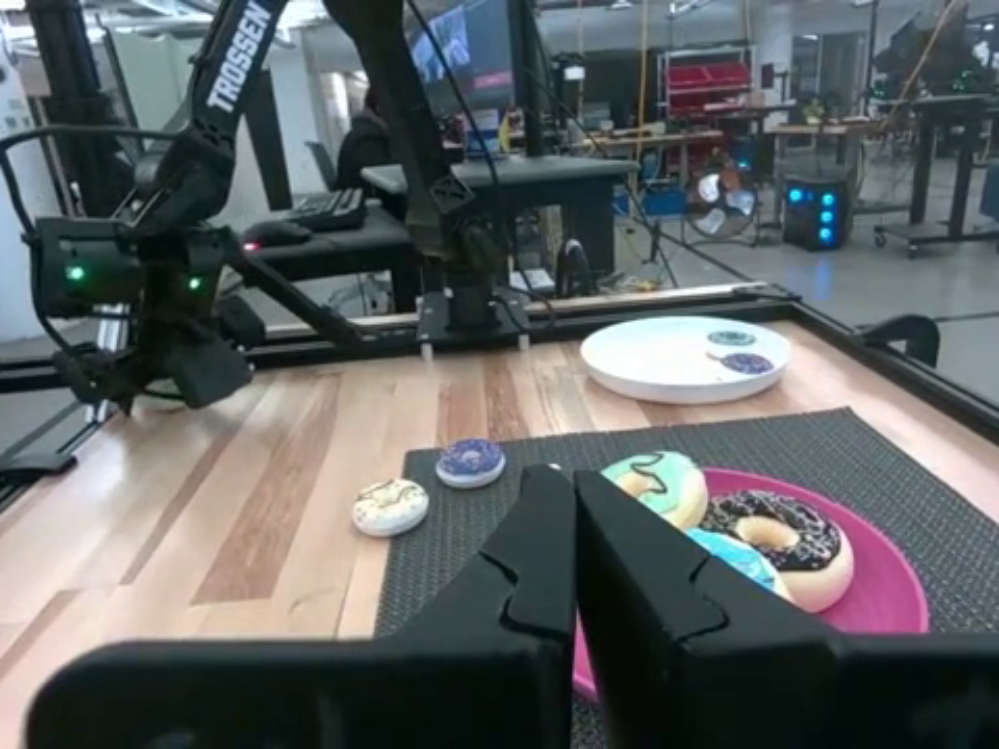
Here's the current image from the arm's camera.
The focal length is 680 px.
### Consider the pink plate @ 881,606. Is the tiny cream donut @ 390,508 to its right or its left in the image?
Left

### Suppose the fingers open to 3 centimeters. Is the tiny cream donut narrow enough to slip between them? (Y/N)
N

